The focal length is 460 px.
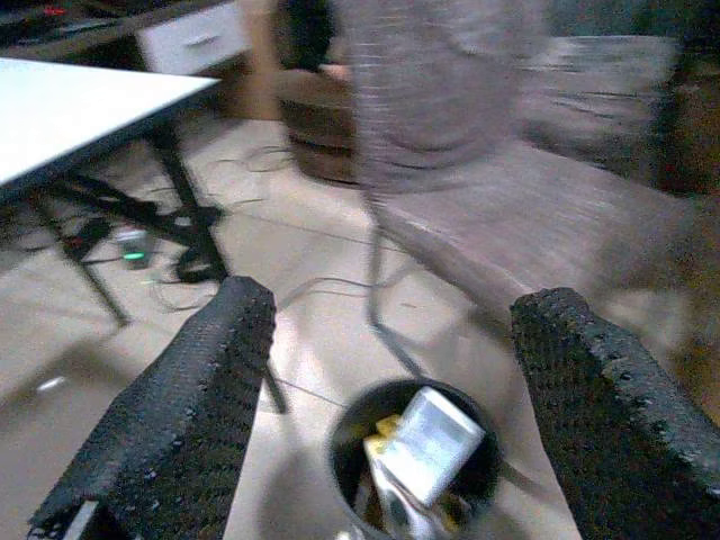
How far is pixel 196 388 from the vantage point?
2.51 inches

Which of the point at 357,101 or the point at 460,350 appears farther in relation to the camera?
the point at 460,350

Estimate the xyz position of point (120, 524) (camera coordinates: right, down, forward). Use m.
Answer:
(-0.028, 0.030, 0.052)

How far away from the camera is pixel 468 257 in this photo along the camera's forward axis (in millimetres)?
650

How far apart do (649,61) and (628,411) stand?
139.4cm

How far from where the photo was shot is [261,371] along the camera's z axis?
0.307 feet

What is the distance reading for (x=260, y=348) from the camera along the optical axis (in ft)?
0.304

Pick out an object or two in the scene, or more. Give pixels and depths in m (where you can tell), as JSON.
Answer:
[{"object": "flat white rectangular packet", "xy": [433, 444], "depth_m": 0.650}, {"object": "tiled floor", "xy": [145, 339]}]

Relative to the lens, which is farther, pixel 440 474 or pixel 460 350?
pixel 460 350

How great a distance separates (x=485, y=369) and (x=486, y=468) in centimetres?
35.3

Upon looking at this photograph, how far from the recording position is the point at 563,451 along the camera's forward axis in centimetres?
8.2

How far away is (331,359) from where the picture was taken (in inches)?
40.46

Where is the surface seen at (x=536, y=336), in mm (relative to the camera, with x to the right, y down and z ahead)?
(36, 15, 93)

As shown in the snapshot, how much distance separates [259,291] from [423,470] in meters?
0.641

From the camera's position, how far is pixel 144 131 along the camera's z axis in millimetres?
499

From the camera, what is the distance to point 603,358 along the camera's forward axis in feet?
0.230

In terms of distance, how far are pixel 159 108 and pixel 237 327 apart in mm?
512

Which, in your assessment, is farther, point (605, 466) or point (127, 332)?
point (127, 332)
